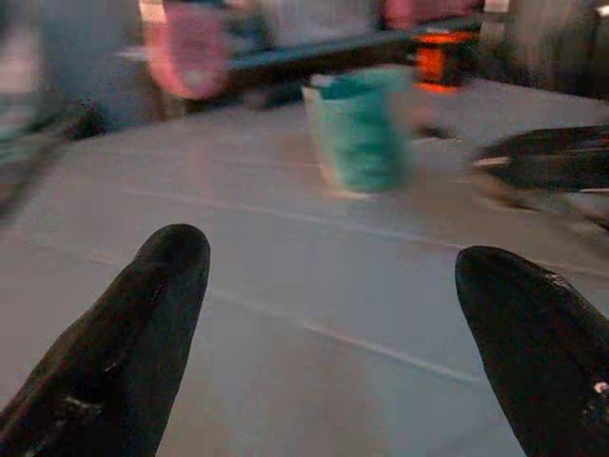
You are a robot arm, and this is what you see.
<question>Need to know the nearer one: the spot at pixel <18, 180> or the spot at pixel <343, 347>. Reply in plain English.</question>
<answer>That's the spot at pixel <343, 347>.</answer>
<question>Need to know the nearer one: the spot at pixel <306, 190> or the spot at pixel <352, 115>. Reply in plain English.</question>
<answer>That's the spot at pixel <352, 115>.</answer>
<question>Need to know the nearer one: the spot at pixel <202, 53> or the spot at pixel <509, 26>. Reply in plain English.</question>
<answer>That's the spot at pixel <202, 53>.</answer>
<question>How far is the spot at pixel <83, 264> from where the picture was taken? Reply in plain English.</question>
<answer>Around 12.0 inches.</answer>
